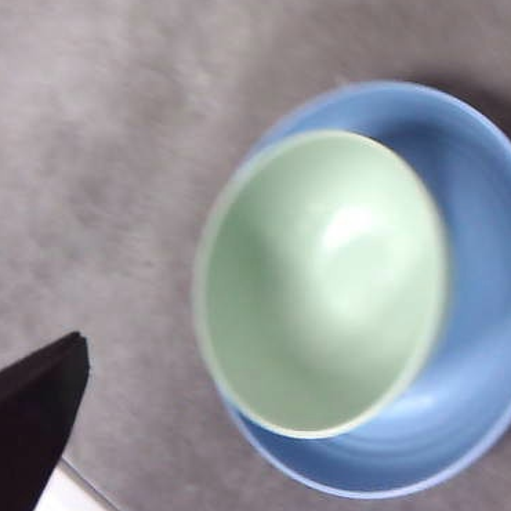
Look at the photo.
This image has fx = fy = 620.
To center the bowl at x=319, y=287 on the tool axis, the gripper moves 1 mm right and 96 mm down.
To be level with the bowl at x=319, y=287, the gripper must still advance 197 mm.
